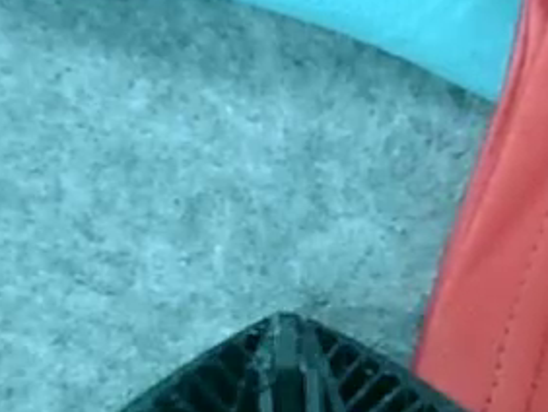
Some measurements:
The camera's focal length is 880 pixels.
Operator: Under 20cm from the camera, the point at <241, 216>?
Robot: yep
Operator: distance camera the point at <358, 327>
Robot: 12.9cm
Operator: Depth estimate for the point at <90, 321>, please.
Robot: 13.0cm
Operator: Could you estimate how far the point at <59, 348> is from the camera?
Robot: 13.1cm
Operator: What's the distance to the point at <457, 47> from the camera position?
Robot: 11.7cm
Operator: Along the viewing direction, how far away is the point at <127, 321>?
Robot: 13.0cm
